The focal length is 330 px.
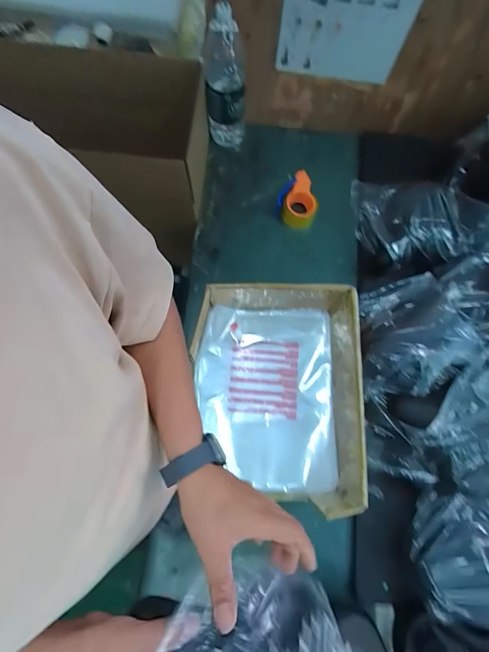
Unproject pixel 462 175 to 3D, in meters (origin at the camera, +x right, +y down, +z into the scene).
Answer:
(0.551, -0.380, 0.822)

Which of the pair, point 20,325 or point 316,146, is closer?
point 20,325

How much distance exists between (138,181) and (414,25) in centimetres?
66.9

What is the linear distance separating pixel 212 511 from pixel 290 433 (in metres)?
0.409

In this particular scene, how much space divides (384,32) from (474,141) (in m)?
0.337

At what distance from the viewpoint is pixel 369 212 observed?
874 millimetres

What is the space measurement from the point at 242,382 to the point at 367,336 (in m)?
0.288

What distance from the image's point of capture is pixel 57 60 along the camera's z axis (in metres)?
0.836

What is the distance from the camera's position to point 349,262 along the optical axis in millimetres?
855

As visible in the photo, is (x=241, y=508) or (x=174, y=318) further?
(x=174, y=318)

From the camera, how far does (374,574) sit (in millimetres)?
682

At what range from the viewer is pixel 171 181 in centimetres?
73.9

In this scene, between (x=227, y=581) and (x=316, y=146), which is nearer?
(x=227, y=581)

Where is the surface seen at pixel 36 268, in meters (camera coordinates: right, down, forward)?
(-0.117, -0.032, 0.184)

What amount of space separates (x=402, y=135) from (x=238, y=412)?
0.914m

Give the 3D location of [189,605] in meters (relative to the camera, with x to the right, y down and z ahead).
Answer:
(-0.060, 0.307, 0.357)

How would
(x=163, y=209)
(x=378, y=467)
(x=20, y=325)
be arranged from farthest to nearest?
(x=163, y=209), (x=378, y=467), (x=20, y=325)

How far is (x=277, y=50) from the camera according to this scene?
0.788m

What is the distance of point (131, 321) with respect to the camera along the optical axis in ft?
1.191

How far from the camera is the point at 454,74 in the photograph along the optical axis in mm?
772

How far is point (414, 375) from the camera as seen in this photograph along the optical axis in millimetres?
673

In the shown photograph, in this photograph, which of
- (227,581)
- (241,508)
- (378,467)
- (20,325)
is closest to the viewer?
(20,325)

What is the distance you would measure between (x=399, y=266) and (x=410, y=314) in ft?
0.783
